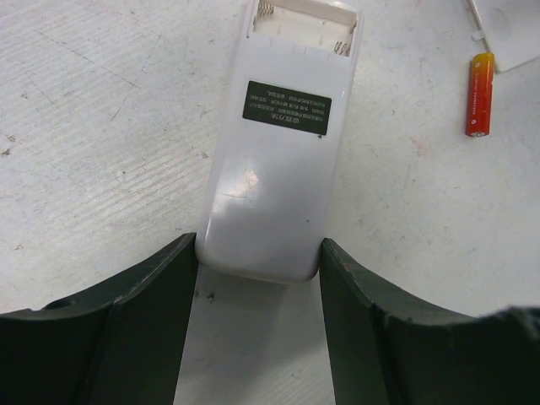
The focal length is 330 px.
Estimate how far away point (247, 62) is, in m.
0.139
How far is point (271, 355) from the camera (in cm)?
15.9
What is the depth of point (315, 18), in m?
0.153
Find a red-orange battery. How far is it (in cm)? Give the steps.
Location: (483, 63)
Opposite edges: (477, 135), (483, 53)
Size in the image = √((483 - 477)² + (135 - 53)²) = 82 px
Physical size ≈ 4.4 cm
Distance = focal length · physical size / size in the image = 330 · 4.4 / 82 = 17.7 cm
